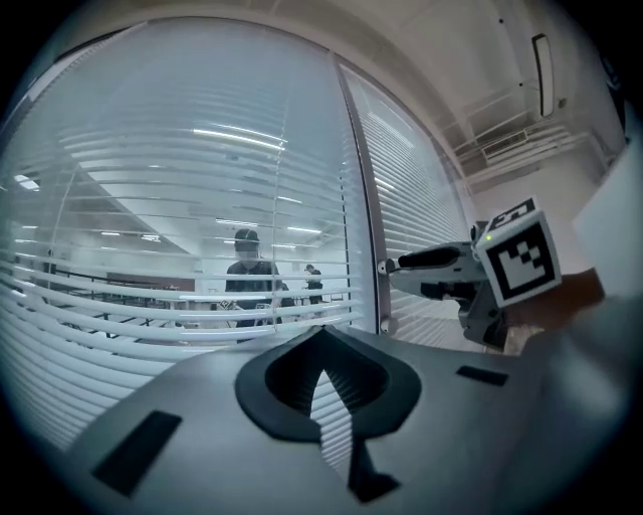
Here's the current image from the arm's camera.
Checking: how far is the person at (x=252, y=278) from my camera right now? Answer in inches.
The camera is 6.9 in from the person at (x=252, y=278).
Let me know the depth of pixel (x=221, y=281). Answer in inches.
That's 6.2 in.
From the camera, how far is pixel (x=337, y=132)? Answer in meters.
Roughly 0.289 m from the viewpoint.
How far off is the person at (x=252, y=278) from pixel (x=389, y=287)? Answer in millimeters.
Roughly 219 mm.
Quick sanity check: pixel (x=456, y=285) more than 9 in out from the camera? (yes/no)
no
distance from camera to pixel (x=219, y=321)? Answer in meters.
Maybe 0.147 m.
